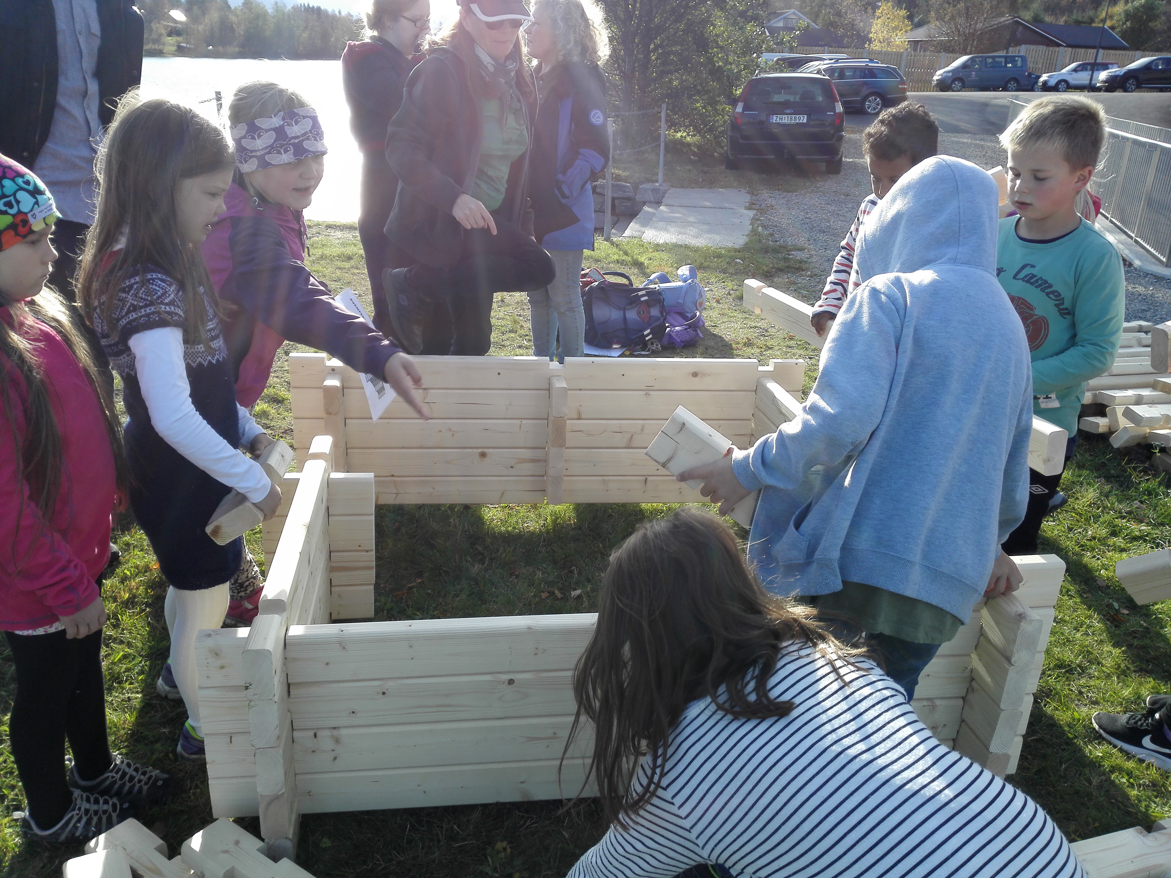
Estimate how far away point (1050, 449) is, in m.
2.619
